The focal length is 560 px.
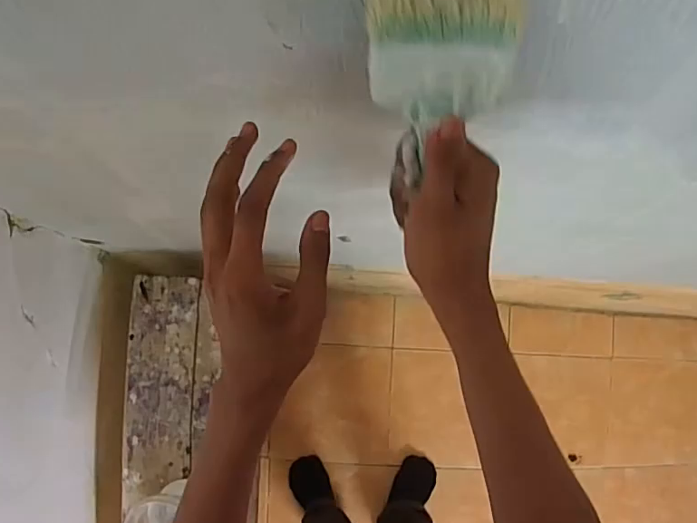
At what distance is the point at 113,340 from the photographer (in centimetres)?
104.6

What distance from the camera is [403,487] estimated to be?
4.316 feet

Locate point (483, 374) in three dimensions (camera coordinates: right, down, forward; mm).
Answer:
(87, 72, 349)

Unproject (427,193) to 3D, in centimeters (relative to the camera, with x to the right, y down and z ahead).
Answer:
(4.5, -3.9, 31.5)

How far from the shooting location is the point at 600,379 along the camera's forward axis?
1.360 meters

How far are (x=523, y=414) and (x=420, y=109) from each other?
206mm

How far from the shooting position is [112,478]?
92.0 cm

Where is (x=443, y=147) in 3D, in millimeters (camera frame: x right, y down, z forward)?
(51, -62, 296)

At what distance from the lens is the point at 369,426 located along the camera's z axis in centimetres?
137.6

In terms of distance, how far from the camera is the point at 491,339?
1.128 ft

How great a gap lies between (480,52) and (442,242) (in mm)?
116

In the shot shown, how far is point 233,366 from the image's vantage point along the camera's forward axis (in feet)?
1.134

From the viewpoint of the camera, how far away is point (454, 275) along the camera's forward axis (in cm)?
33.3

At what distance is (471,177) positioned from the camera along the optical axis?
0.318m
